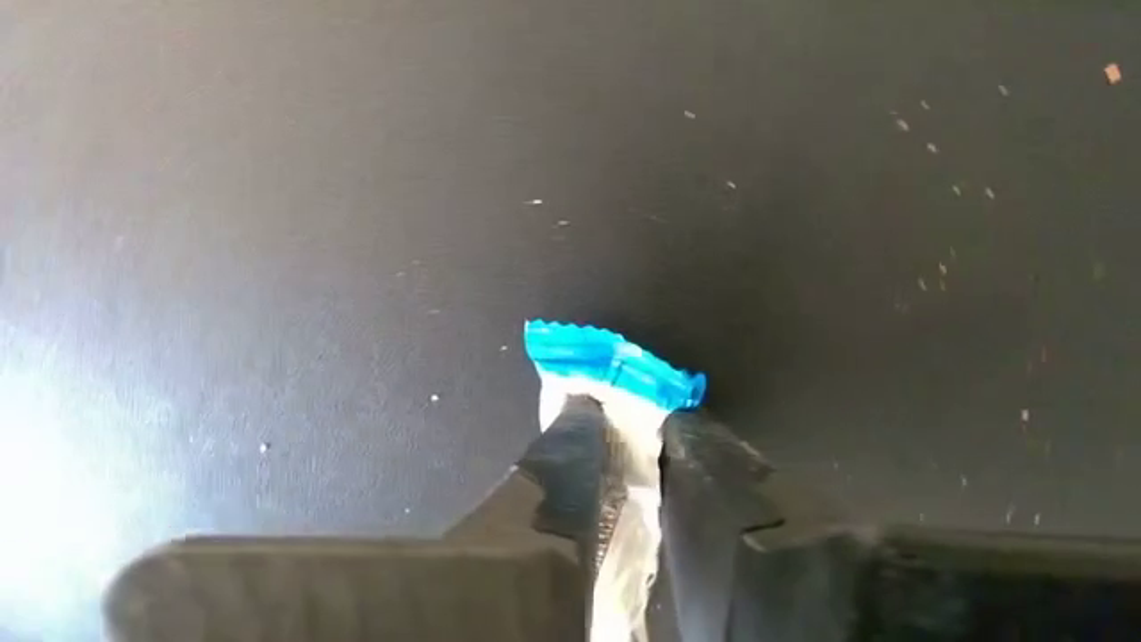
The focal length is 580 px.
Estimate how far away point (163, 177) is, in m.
0.103
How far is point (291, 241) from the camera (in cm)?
10.1
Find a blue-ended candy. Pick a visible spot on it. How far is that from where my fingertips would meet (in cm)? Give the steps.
Where the fingertips would meet: at (627, 426), depth ≈ 11.0 cm
Blue-ended candy: at (612, 364), depth ≈ 9.5 cm
Ahead = object depth - fingertip depth = 9.5 - 11.0 = -1.5 cm
Right of the fingertips ≈ -0.4 cm
Down from the fingertips ≈ -1.3 cm
Total distance = √(ahead² + right² + down²) = √((-1.5)² + (-0.4)² + (-1.3)²) = 2.0 cm
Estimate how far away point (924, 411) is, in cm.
8.7
